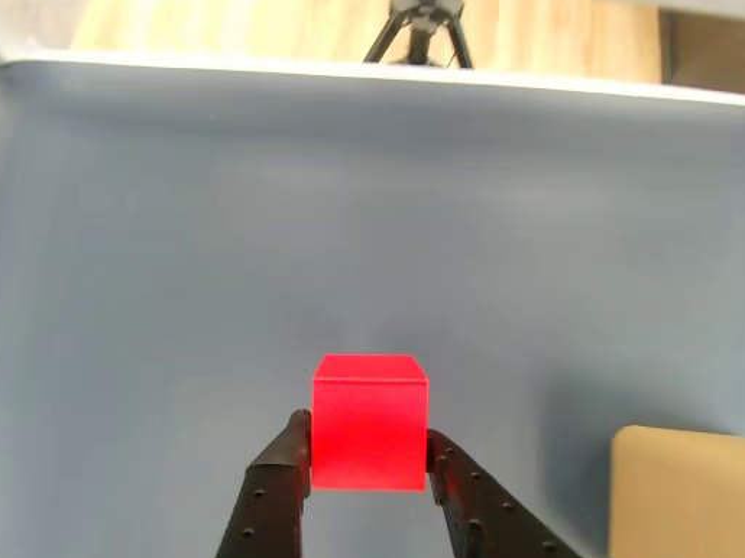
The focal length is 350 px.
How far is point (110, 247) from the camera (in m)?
0.24
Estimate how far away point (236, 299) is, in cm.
23.8
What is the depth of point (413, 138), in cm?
24.0
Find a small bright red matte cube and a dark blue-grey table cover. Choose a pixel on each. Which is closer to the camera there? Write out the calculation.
Small bright red matte cube: at (368, 396), depth ≈ 12.7 cm
Dark blue-grey table cover: at (593, 263), depth ≈ 23.2 cm
Comparison: 12.7 < 23.2
Answer: small bright red matte cube
